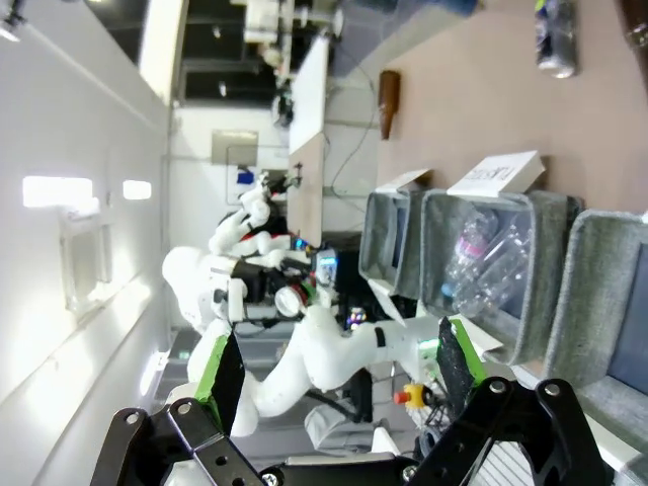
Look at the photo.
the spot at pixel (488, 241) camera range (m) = 0.56
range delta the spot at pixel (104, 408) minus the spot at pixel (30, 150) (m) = 0.88
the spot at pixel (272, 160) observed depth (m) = 5.58
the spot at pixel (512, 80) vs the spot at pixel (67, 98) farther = spot at pixel (67, 98)
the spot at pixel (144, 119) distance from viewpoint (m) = 3.89
